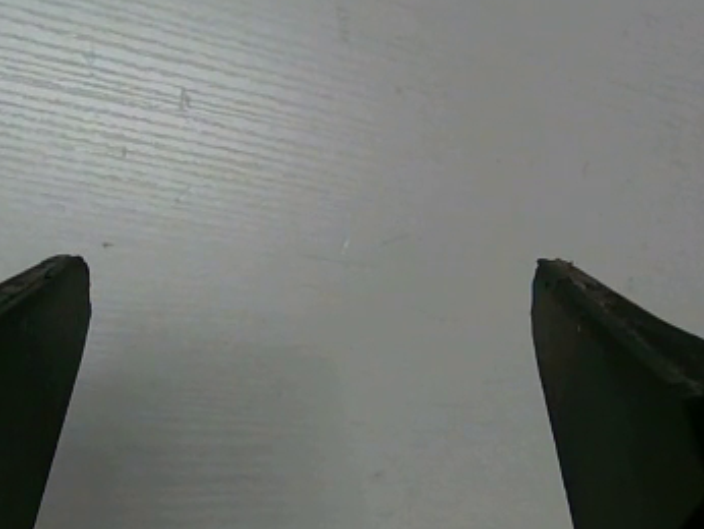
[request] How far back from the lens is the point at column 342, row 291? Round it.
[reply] about 28 centimetres
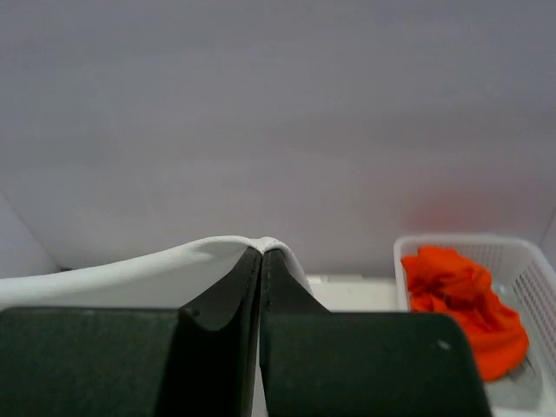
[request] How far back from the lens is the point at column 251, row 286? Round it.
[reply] about 10 centimetres
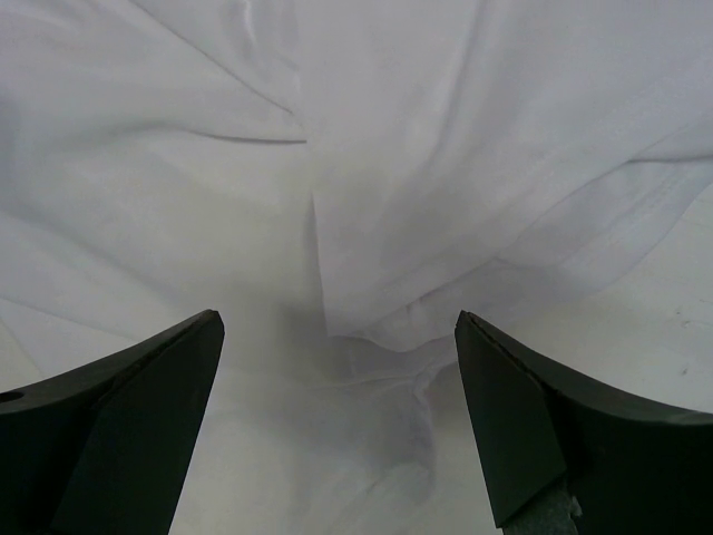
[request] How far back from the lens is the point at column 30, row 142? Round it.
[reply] about 22 centimetres
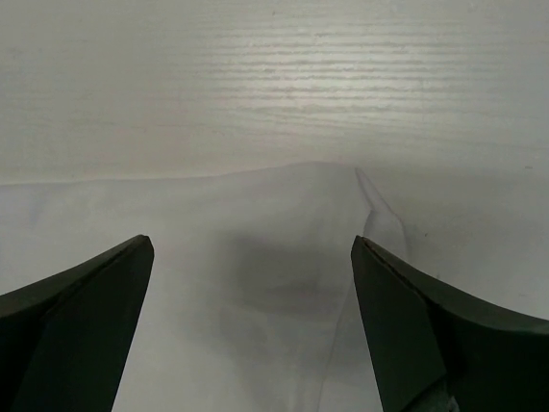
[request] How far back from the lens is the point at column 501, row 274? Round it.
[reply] about 19 centimetres
